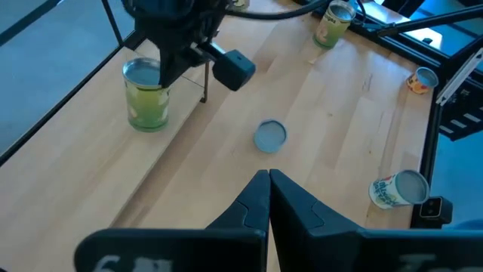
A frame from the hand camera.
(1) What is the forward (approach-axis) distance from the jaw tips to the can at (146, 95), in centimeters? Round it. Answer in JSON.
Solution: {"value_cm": 27}
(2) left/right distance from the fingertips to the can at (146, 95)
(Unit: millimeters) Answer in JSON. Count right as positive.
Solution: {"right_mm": -157}
